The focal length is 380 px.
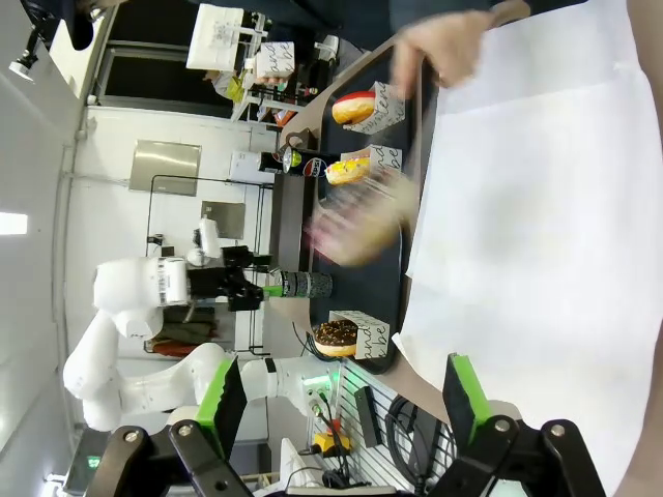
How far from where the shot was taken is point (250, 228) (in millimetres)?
3906

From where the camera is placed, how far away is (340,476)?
0.938 metres

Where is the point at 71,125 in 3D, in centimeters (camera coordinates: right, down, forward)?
(-248.5, -124.3, 281.7)

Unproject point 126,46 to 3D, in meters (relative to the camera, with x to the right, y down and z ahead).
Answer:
(-2.226, -2.276, 3.181)

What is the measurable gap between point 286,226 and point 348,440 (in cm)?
62.9

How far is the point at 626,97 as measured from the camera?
0.745ft

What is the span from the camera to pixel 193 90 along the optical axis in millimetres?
3549

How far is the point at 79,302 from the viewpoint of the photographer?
128.54 inches

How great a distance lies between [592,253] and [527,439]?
0.251m

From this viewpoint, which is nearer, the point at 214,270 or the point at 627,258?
the point at 627,258

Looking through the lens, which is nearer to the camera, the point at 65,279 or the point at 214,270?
the point at 214,270

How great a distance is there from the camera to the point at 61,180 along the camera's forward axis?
2.815 metres

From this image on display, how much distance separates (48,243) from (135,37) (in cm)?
236.4

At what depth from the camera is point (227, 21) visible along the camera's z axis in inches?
79.04

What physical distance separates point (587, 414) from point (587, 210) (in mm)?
179

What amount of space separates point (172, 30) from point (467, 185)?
4.252 meters

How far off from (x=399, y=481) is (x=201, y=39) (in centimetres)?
242.8

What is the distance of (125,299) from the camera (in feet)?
1.886

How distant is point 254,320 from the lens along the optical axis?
155.69 inches

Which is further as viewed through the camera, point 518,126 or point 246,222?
point 246,222

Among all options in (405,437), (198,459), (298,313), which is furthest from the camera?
(298,313)

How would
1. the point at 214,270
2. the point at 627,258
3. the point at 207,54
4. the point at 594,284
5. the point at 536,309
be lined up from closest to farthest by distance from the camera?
the point at 627,258 → the point at 594,284 → the point at 536,309 → the point at 214,270 → the point at 207,54

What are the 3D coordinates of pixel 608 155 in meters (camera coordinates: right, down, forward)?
(0.236, -0.085, 0.250)
